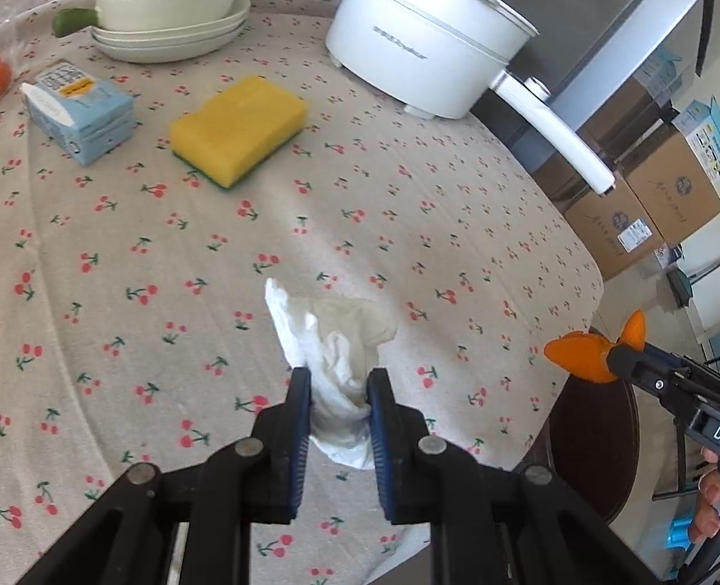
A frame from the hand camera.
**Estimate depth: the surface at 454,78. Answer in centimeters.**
33.2 cm

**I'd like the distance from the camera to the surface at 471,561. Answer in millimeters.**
44 mm

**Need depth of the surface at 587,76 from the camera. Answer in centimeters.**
39.8 cm

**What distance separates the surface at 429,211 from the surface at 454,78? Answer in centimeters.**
18.1 cm

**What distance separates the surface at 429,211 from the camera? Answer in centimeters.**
28.9 cm

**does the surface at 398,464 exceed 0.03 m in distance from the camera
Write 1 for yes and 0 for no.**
1

